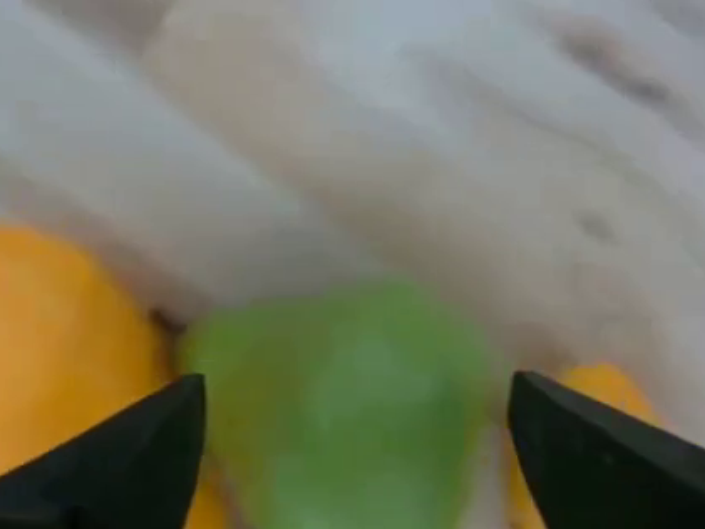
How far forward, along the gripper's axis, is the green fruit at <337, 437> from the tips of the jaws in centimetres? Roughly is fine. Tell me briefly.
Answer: About 1 centimeter along the axis.
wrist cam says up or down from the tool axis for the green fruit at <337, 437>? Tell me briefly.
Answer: The answer is down.
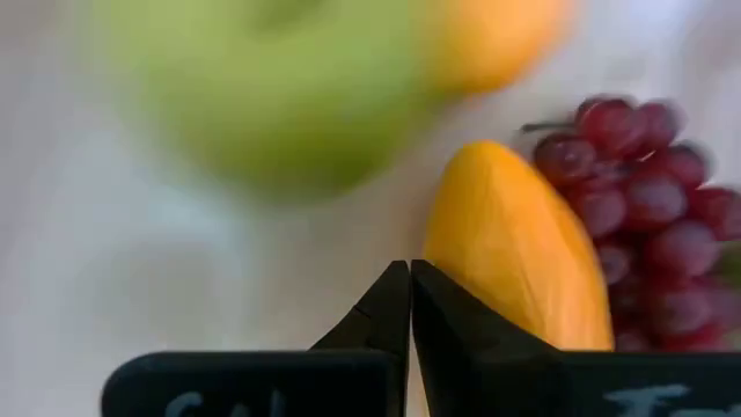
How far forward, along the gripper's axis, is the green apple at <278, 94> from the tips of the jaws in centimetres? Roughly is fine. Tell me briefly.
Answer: About 3 centimeters along the axis.
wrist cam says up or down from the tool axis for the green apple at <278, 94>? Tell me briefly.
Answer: The answer is up.
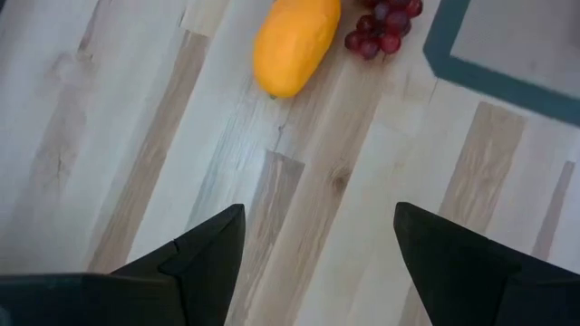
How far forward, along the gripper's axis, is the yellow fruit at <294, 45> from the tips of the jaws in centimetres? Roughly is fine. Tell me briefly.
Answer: About 17 centimeters along the axis.
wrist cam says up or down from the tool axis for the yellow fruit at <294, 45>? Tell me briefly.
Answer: The answer is up.
